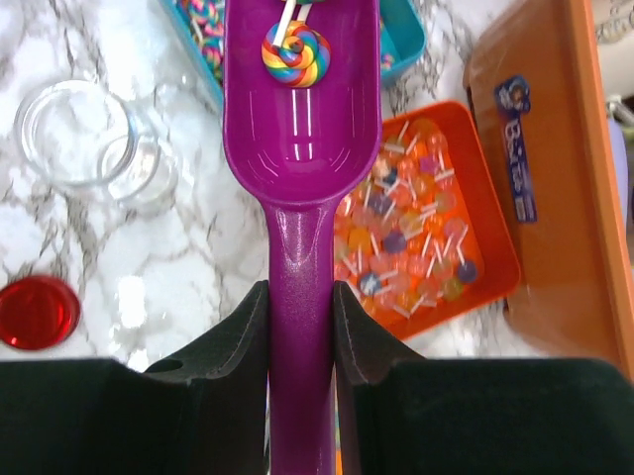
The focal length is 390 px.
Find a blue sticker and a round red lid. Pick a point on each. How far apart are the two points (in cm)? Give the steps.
Blue sticker: at (513, 91), depth ≈ 31.1 cm
Round red lid: at (41, 309), depth ≈ 32.3 cm
Difference across the image ≈ 43.0 cm
Depth difference = 32.3 − 31.1 = 1.2 cm
Total distance = √(difference across the image² + depth difference²) = √(43.0² + 1.2²) = 43.0 cm
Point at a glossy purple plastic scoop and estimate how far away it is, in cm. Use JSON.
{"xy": [300, 145], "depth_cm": 16.1}
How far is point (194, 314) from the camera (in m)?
0.35
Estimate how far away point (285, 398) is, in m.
0.12
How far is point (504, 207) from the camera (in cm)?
35.3
